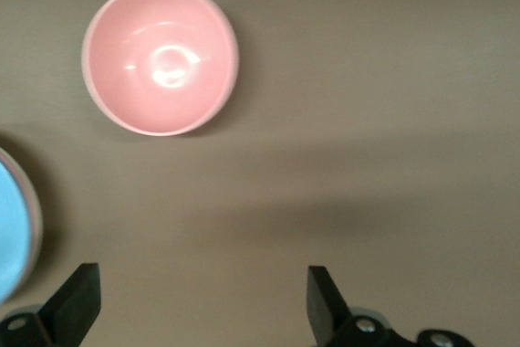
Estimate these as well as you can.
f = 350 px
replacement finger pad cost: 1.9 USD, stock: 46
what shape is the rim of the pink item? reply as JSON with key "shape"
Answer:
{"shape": "circle"}
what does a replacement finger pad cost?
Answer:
1.9 USD
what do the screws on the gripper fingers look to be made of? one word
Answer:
Metal
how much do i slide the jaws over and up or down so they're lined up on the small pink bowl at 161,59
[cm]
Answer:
5.7 centimetres left; 12.3 centimetres up.
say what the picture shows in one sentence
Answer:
A pink bowl and a partly visible blue dish sit on a plain grey-beige surface, with two black gripper fingers at the bottom edge.
